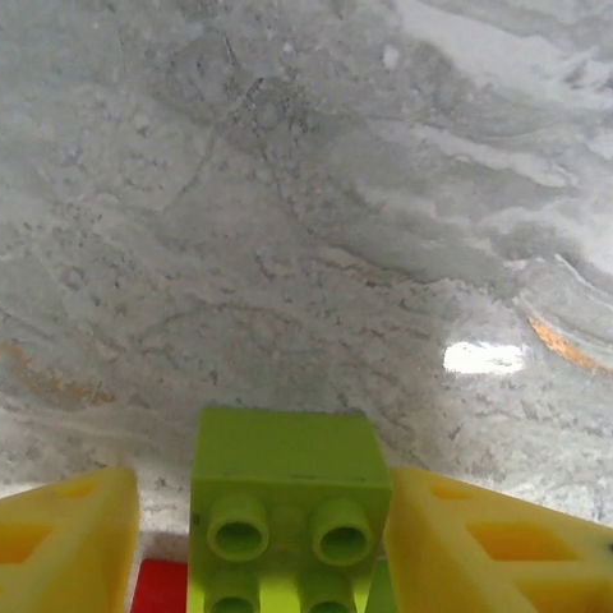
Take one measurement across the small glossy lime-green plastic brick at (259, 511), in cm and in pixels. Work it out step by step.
True size ≈ 3.1 cm
Endpoints: (190, 509), (388, 516)
Size in pixels = √((388 − 190)² + (516 − 509)²) = 198 px
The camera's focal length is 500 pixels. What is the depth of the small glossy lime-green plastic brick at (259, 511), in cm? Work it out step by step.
Distance = focal length × true size ÷ size in pixels = 500 × 3.1 ÷ 198 = 7.8 cm
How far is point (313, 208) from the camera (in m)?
0.079
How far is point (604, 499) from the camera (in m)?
0.102
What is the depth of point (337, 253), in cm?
8.2
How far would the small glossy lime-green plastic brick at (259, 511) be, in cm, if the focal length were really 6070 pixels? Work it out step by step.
Distance = focal length × true size ÷ size in pixels = 6070 × 3.1 ÷ 198 = 95.0 cm
